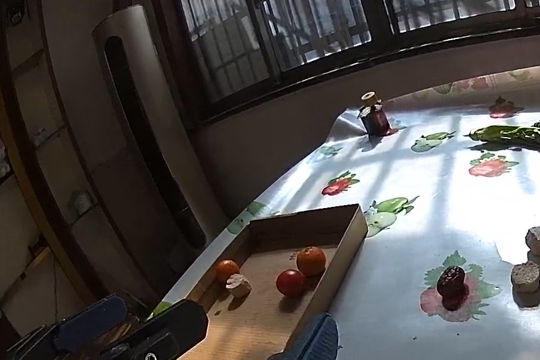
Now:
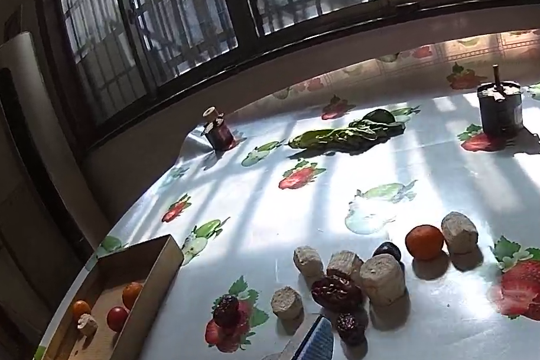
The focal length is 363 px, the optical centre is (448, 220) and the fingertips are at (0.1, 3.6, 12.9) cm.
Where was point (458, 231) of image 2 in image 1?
out of view
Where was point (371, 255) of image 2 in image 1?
out of view
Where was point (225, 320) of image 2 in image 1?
[450, 291]
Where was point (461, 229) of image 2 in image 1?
out of view
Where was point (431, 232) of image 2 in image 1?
out of view
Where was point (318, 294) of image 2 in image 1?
out of view
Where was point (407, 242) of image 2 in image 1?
out of view
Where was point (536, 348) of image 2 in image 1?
out of view
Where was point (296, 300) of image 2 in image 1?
[538, 274]
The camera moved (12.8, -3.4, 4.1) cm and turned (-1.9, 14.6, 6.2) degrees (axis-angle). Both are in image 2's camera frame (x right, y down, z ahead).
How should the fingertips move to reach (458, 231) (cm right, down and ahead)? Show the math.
Match in image 1: out of view, so can't triangulate
Estimated depth ≈ 29.1 cm
Right of the camera = (x - centre x) * depth / focal length = (458 - 448) * 29.1 / 363 = 0.8 cm
Down from the camera = (y - centre y) * depth / focal length = (231 - 220) * 29.1 / 363 = 0.9 cm
From the fingertips = (right, down, depth) - fingertips = (0.8, 0.9, 29.1) - (0.1, 3.6, 12.9) = (0.7, -2.7, 16.2) cm
Between the fingers? no
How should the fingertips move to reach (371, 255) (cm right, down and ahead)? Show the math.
Match in image 1: out of view, so can't triangulate
Estimated depth ≈ 32.3 cm
Right of the camera = (x - centre x) * depth / focal length = (371 - 448) * 32.3 / 363 = -6.9 cm
Down from the camera = (y - centre y) * depth / focal length = (255 - 220) * 32.3 / 363 = 3.1 cm
From the fingertips = (right, down, depth) - fingertips = (-6.9, 3.1, 32.3) - (0.1, 3.6, 12.9) = (-7.0, -0.5, 19.4) cm
Between the fingers? no
